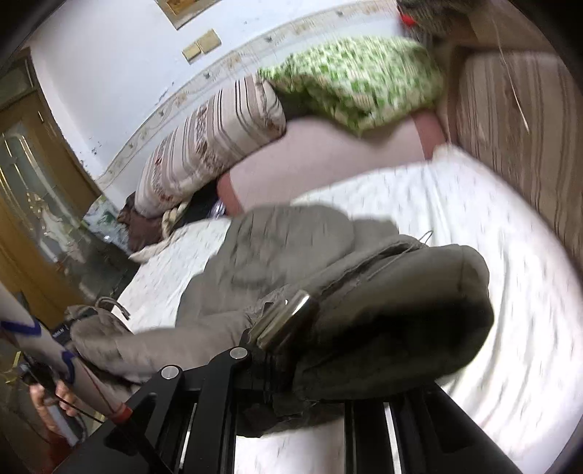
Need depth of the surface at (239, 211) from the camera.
79.2 cm

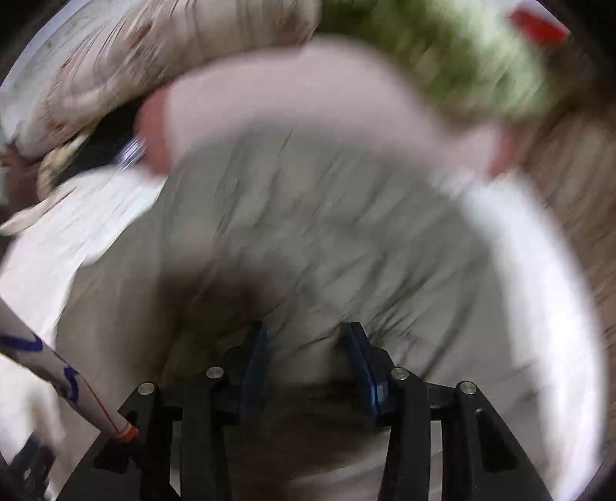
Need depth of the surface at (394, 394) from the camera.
6.8 cm

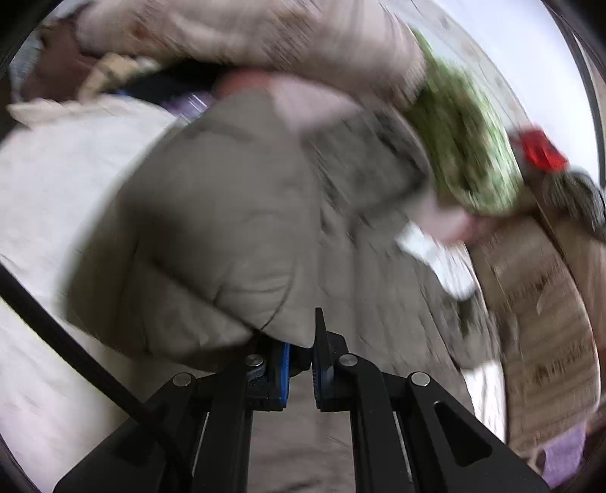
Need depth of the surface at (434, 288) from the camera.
41.8 cm

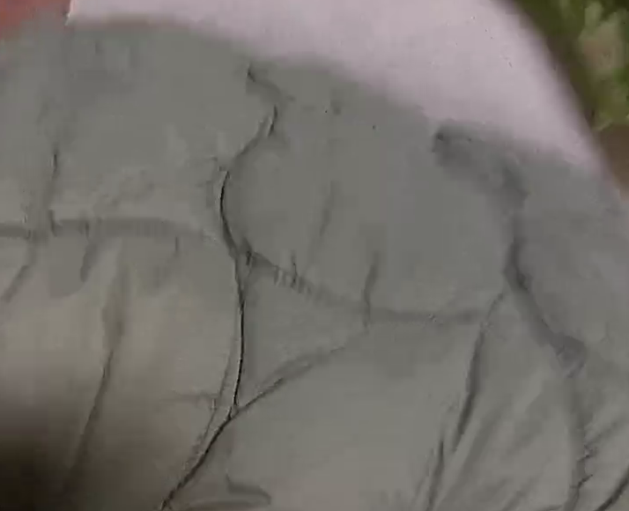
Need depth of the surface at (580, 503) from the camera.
10.6 cm

